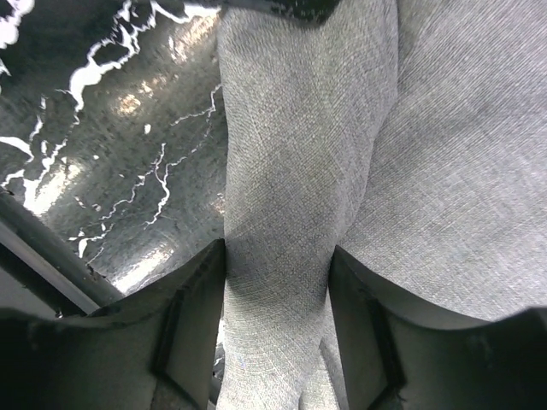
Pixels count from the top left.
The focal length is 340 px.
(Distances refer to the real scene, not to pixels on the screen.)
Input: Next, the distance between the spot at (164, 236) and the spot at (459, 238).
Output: 13.6 cm.
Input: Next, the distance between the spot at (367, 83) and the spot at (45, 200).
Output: 15.8 cm.
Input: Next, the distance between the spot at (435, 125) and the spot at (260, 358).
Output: 12.2 cm.
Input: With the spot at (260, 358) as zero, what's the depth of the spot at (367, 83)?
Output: -3.8 cm.
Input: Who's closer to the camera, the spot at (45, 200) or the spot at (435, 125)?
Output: The spot at (435, 125).
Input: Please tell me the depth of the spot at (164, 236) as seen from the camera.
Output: 16.4 cm.
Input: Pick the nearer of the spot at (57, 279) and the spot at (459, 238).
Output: The spot at (459, 238).
